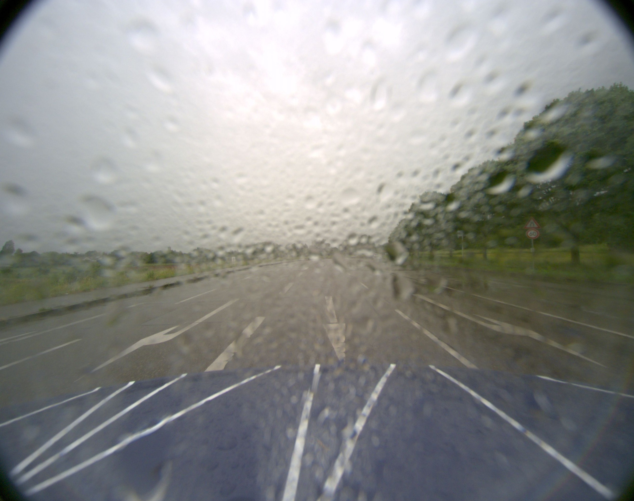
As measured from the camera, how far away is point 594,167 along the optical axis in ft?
40.3

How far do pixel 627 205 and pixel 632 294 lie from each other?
8.13 meters

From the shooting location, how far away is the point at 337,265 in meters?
27.3

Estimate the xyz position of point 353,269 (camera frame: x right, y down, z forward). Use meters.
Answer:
(3.15, 1.51, 19.92)

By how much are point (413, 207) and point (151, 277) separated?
43.6m

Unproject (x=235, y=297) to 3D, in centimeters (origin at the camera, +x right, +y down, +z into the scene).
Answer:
(-323, 174, 865)

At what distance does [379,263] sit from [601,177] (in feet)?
65.9

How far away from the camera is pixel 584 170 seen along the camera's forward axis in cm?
1251

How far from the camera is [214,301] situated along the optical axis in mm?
8131

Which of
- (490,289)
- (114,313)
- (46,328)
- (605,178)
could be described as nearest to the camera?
(46,328)

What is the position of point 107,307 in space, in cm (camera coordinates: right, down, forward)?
(-757, 197, 802)

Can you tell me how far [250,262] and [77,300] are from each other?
22471 mm

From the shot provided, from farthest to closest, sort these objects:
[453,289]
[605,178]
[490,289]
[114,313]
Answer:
[490,289] → [605,178] → [453,289] → [114,313]

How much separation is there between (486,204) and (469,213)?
1632 mm

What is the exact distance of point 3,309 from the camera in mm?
7186

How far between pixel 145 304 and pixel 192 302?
1774 millimetres

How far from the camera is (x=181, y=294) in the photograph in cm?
981

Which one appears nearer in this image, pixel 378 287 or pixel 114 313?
pixel 114 313

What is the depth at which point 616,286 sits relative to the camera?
887 centimetres

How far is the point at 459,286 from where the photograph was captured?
33.4 ft

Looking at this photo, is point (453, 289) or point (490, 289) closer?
point (453, 289)

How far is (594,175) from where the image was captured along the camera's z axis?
12.4m

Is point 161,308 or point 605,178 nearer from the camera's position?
point 161,308
